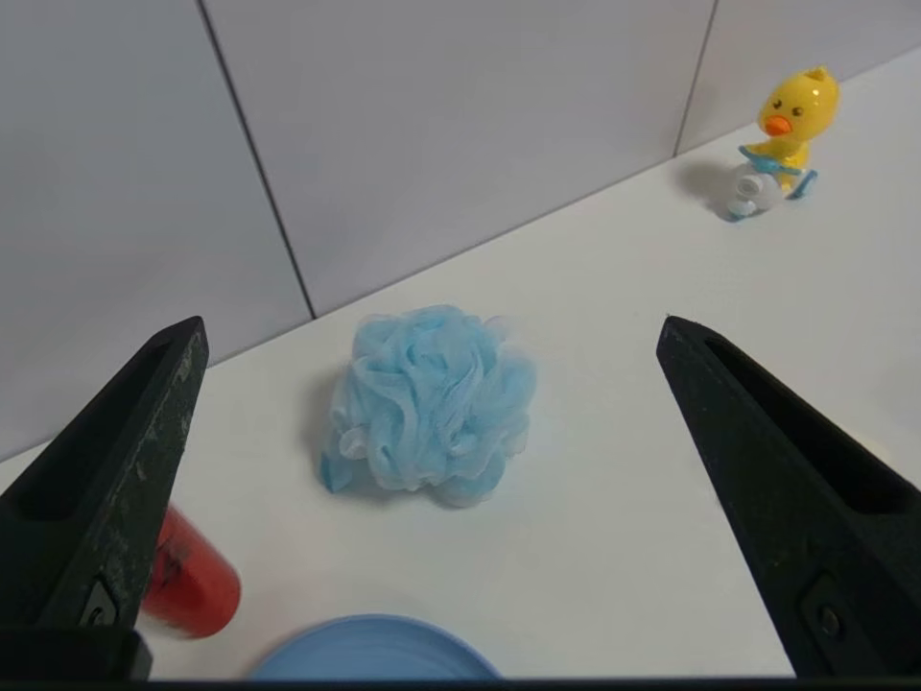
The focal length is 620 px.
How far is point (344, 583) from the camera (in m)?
0.42
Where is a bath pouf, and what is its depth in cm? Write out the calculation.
Location: (431, 403)
Edges: (334, 389), (530, 422)
Size in pixels = √((530 - 334)² + (422 - 389)²) = 199 px
True size ≈ 13.3 cm
Distance from the camera = focal length · true size / size in pixels = 620 · 13.3 / 199 = 41.4 cm
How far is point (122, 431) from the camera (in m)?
0.09
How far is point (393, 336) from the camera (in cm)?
41.1
